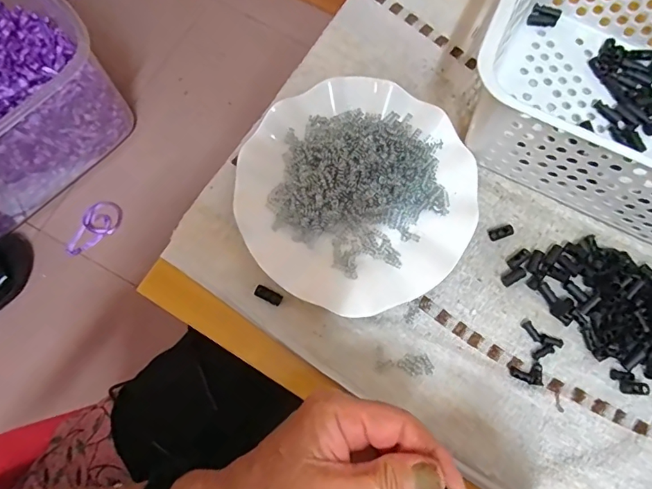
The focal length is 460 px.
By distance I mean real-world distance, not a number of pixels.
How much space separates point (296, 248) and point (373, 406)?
148 mm

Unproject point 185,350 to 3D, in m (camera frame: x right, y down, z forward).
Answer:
(-0.123, 0.094, 0.415)

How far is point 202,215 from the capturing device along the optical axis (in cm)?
37.8

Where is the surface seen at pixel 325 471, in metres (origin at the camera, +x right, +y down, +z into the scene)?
(0.000, 0.112, 0.228)

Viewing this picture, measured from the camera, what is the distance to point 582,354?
0.34m

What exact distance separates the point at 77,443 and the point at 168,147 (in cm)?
66.7

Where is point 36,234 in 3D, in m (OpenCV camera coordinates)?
(-0.534, -0.018, 0.883)

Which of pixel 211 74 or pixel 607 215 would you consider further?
pixel 211 74

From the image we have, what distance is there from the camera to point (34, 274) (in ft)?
2.85

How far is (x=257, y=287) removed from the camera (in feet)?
1.17

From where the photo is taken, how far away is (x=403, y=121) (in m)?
0.37

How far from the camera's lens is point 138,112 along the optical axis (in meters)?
0.95

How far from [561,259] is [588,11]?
0.739ft

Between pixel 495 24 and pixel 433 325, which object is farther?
pixel 433 325

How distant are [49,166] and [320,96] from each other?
642mm

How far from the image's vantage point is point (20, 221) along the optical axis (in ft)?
2.85

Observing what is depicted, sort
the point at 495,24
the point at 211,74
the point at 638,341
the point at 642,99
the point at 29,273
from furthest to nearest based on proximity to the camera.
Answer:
the point at 211,74 > the point at 29,273 > the point at 642,99 > the point at 638,341 > the point at 495,24

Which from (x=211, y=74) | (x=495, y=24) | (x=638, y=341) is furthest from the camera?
(x=211, y=74)

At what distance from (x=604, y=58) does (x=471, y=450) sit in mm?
349

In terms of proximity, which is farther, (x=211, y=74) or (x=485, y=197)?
(x=211, y=74)

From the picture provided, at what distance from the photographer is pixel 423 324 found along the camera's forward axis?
35.2cm

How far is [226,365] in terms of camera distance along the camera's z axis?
15.01 inches

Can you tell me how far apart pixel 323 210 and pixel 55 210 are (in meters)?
0.73
